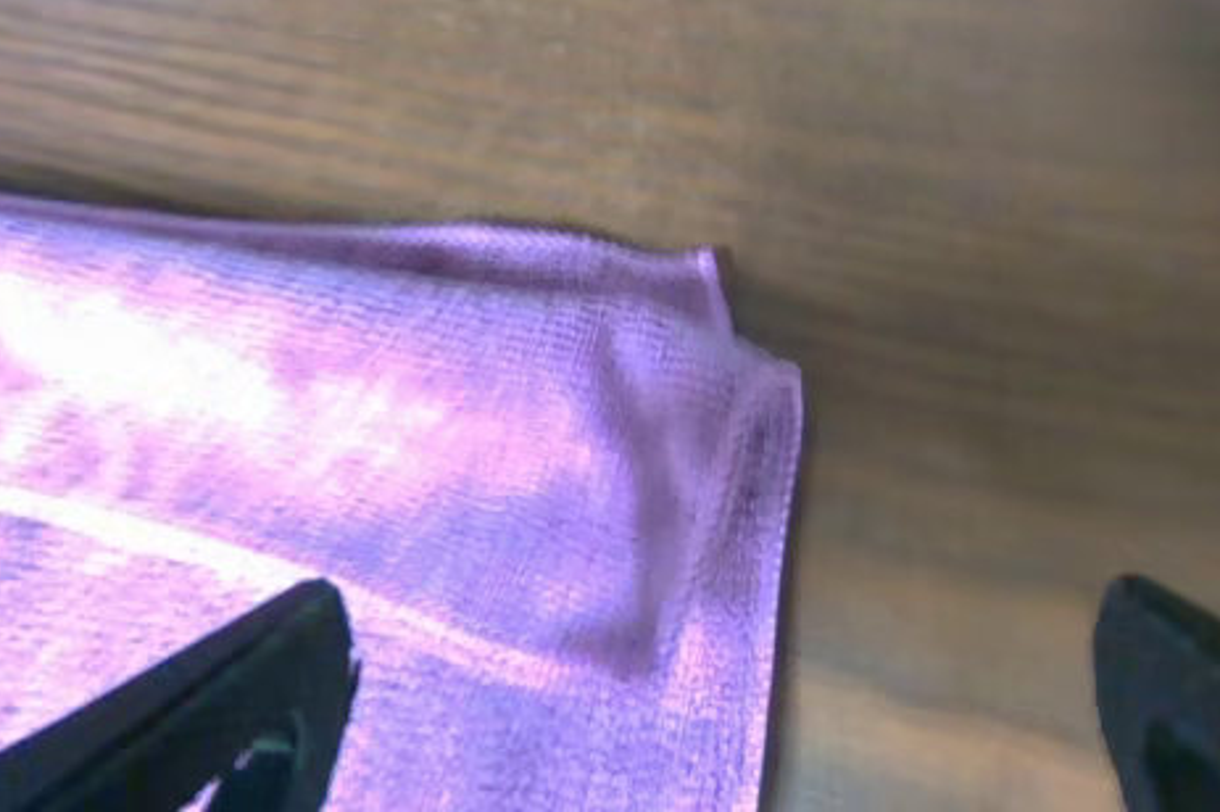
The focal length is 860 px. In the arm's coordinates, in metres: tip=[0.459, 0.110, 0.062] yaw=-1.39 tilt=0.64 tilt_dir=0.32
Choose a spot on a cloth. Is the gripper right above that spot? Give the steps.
Cloth: at (443, 415)
Going straight down, the gripper lands at: (745, 592)
Offset right in the image: about -0.058 m
Offset up in the image: about 0.032 m
Image right, in the arm's axes = (cos(yaw), sin(yaw)) = (cos(-1.39), sin(-1.39)) = (0.180, -0.984)
Image up, in the arm's axes = (-sin(yaw), cos(yaw)) = (0.984, 0.180)
Move = offset right * image right + offset up * image up = -0.058 * (0.180, -0.984) + 0.032 * (0.984, 0.180) = (0.021, 0.063) m
Goal = tip + move = (0.459, 0.110) + (0.021, 0.063) = (0.480, 0.173) m
Distance to move = sqrt(0.021^2 + 0.063^2) = 0.066 m
Lined up (within 0.02 m)? 0.066 >= 0.02, so no
